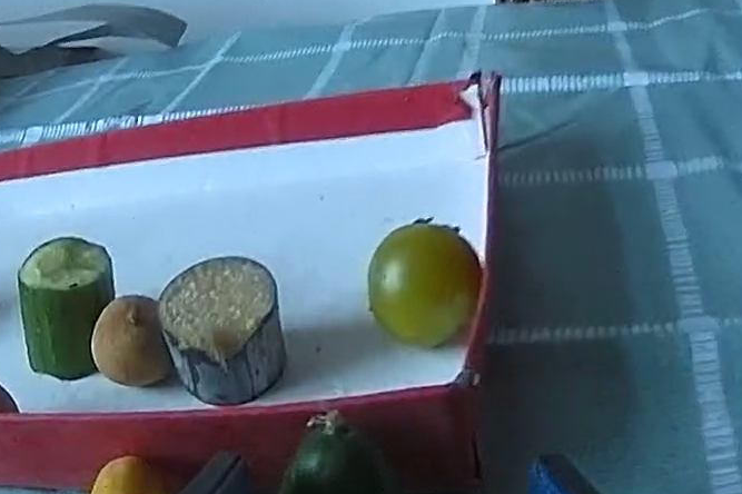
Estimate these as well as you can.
Operator: Before I do anything, I need to know how wide the green round fruit at column 422, row 270 is.
A. 2.7 in
B. 1.9 in
C. 1.3 in
Robot: C. 1.3 in
Operator: Depth comparison between the green round fruit at column 422, row 270 and the tray: which is farther?
A. the green round fruit
B. the tray
Robot: B. the tray
